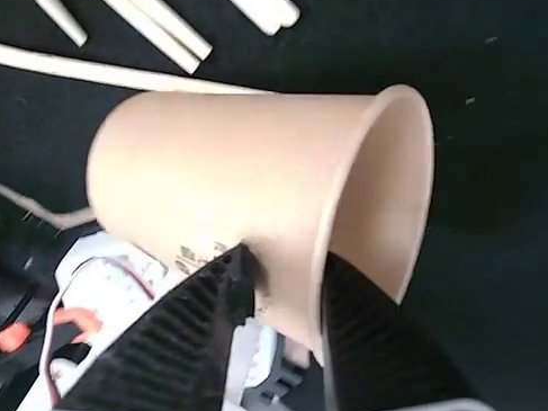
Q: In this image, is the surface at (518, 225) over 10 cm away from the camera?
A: yes
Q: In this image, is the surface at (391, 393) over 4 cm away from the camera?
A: yes
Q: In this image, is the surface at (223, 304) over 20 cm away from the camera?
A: no
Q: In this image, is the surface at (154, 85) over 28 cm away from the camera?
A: no
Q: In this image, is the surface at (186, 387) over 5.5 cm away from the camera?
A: yes
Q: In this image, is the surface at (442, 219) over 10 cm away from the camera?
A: yes
